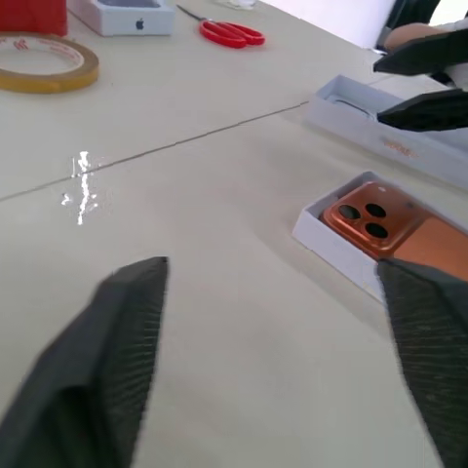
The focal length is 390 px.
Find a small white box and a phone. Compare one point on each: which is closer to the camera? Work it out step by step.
Small white box: pixel (106, 17), depth ≈ 42.9 cm
Phone: pixel (409, 233), depth ≈ 24.5 cm
Compare the depths: 24.5 < 42.9
Answer: phone
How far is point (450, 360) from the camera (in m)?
0.068
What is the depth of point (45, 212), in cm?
22.0
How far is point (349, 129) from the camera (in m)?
0.375
